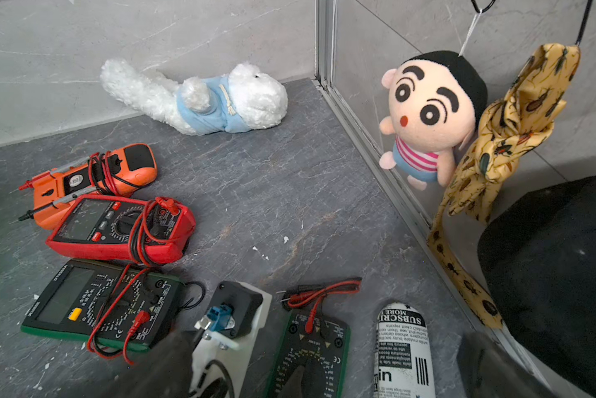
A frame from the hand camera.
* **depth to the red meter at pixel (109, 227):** 0.373 metres
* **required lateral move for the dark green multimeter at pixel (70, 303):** left
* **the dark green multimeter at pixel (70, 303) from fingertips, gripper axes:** left 0.316 metres; down 0.182 metres; forward 0.175 metres
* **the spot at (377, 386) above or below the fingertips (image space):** below
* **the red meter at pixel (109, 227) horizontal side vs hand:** left
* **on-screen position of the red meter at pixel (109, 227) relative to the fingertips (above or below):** above
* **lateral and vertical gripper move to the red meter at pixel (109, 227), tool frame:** left 0.299 metres; down 0.128 metres
